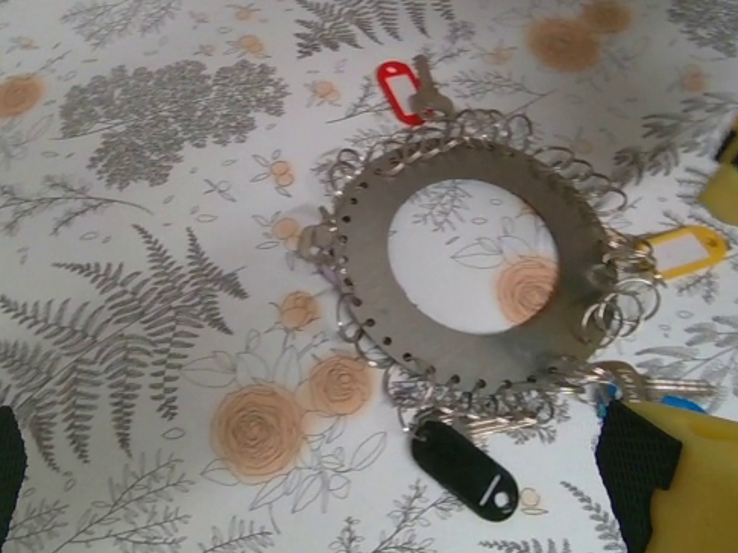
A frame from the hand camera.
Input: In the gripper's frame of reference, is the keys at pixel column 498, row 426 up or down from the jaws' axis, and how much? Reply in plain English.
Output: The up/down move of the end effector in its own frame that lines it up with the keys at pixel column 498, row 426 is 12.2cm down.
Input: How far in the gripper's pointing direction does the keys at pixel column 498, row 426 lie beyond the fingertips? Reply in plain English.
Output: Measured along the approach axis, the fingertips are short of the keys at pixel column 498, row 426 by 12.2cm.
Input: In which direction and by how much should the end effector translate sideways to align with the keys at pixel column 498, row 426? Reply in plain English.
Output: Compared with the fingertips, the keys at pixel column 498, row 426 sit off to the side by 8.5cm right.
